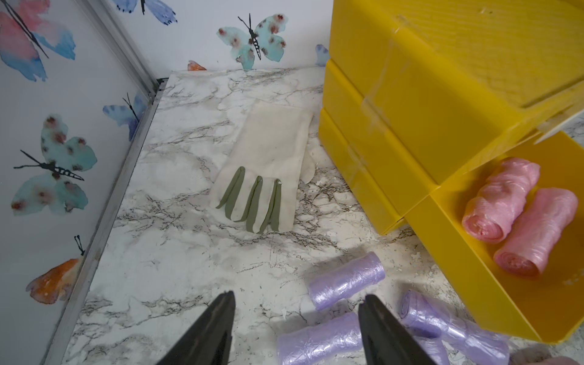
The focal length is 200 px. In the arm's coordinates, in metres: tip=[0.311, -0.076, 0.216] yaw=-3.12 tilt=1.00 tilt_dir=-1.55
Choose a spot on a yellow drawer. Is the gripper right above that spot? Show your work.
Yellow drawer: at (499, 292)
Where the gripper would land: (293, 309)
Error right in the picture ≈ 0.170 m
Error up in the picture ≈ 0.009 m
Picture right, in the arm's axes = (cos(yaw), sin(yaw)) = (cos(-3.12), sin(-3.12)) = (-1.000, -0.022)
Picture up, in the arm's axes = (-sin(yaw), cos(yaw)) = (0.022, -1.000)
Move = error right × picture right + error up × picture up = 0.170 × (-1.000, -0.022) + 0.009 × (0.022, -1.000) = (-0.170, -0.013) m
Goal = tip + move = (0.311, -0.076) + (-0.170, -0.013) = (0.141, -0.089) m
Length of the move = √((-0.170)² + (-0.013)²) = 0.170 m
Lined up (within 0.02 m)? 0.170 ≥ 0.02, so no
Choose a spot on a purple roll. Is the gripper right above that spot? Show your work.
Purple roll: at (362, 272)
Where the gripper would land: (293, 309)
Error right in the picture ≈ 0.089 m
Error up in the picture ≈ 0.038 m
Picture right, in the arm's axes = (cos(yaw), sin(yaw)) = (cos(-3.12), sin(-3.12)) = (-1.000, -0.022)
Picture up, in the arm's axes = (-sin(yaw), cos(yaw)) = (0.022, -1.000)
Move = error right × picture right + error up × picture up = 0.089 × (-1.000, -0.022) + 0.038 × (0.022, -1.000) = (-0.088, -0.040) m
Goal = tip + move = (0.311, -0.076) + (-0.088, -0.040) = (0.223, -0.116) m
Length of the move = √((-0.088)² + (-0.040)²) = 0.097 m
Lined up (within 0.02 m)? 0.097 ≥ 0.02, so no
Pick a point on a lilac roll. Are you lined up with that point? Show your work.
Lilac roll: at (424, 313)
Where the gripper would land: (293, 309)
Error right in the picture ≈ 0.156 m
Error up in the picture ≈ -0.004 m
Picture right, in the arm's axes = (cos(yaw), sin(yaw)) = (cos(-3.12), sin(-3.12)) = (-1.000, -0.022)
Picture up, in the arm's axes = (-sin(yaw), cos(yaw)) = (0.022, -1.000)
Move = error right × picture right + error up × picture up = 0.156 × (-1.000, -0.022) + (-0.004) × (0.022, -1.000) = (-0.156, 0.001) m
Goal = tip + move = (0.311, -0.076) + (-0.156, 0.001) = (0.155, -0.075) m
Length of the move = √((-0.156)² + 0.001²) = 0.156 m
Lined up (within 0.02 m)? 0.156 ≥ 0.02, so no
